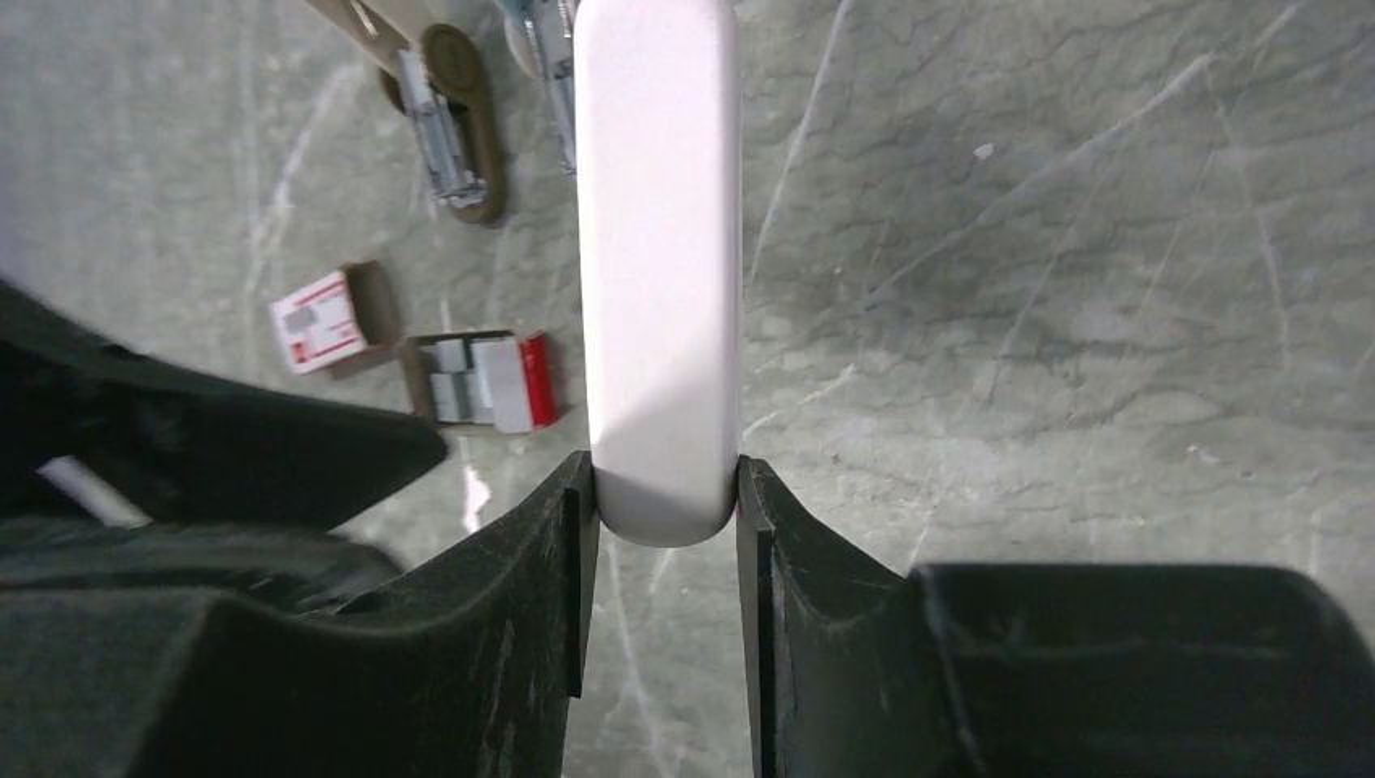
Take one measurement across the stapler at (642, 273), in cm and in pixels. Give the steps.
Physical size ≈ 2.8 cm
Opposite edges: (580, 274), (741, 272)
Size in the image = √((741 − 580)² + (274 − 272)²) = 161 px
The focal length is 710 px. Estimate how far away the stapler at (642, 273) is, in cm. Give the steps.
Distance from the camera = focal length × physical size ÷ size in the image = 710 × 2.8 ÷ 161 = 12.3 cm
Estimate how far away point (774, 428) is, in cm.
22.1
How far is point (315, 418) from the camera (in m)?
0.18
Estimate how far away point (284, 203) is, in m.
0.34
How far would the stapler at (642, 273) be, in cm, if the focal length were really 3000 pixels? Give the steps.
Distance from the camera = focal length × physical size ÷ size in the image = 3000 × 2.8 ÷ 161 = 52.2 cm
